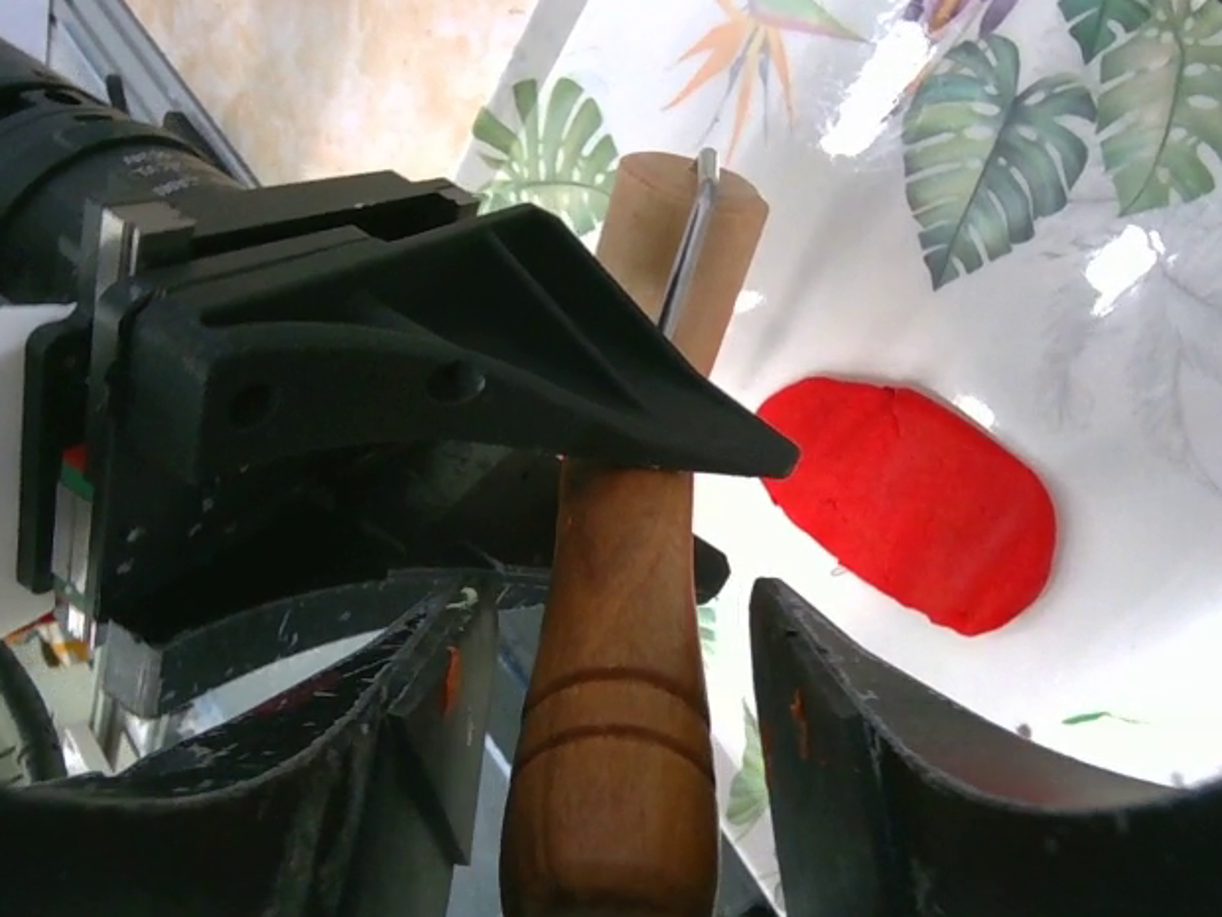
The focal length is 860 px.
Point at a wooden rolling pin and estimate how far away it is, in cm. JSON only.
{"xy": [608, 829], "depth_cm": 10.8}
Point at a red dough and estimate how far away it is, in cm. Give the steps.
Location: (915, 499)
Edge pixels: (762, 404), (1045, 581)
Span in pixels = √((1045 − 762)² + (581 − 404)²) = 334 px
Physical span ≈ 11.5 cm
Distance = focal length × physical span ÷ span in pixels = 860 × 11.5 ÷ 334 = 29.6 cm
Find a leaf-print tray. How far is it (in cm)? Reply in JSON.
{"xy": [1102, 241], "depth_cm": 24.0}
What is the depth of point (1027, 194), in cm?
25.0
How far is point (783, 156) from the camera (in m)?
0.296
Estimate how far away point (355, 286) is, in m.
0.134
